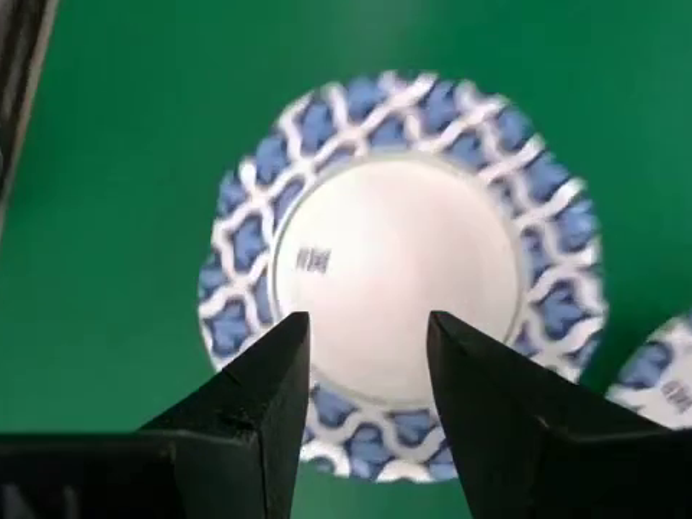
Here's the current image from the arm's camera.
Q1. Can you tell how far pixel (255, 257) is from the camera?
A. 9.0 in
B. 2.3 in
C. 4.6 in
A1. A.

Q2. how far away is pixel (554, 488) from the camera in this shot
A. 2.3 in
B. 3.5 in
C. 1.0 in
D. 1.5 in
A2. A.

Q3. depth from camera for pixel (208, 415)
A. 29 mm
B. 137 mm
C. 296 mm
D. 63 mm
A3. D.

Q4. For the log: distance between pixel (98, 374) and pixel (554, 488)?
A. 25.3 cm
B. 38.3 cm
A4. A.

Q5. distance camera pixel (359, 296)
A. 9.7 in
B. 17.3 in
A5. A.

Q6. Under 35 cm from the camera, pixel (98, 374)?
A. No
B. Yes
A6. B.

